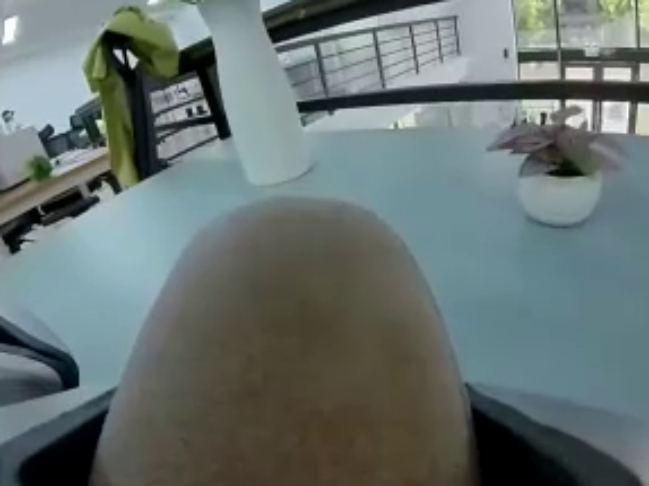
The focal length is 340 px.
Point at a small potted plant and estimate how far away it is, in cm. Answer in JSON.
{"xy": [559, 177], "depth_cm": 19.2}
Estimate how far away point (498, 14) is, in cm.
533.6
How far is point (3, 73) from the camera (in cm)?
367.3
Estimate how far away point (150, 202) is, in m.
0.50
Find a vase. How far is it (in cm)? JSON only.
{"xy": [274, 150], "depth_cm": 41.4}
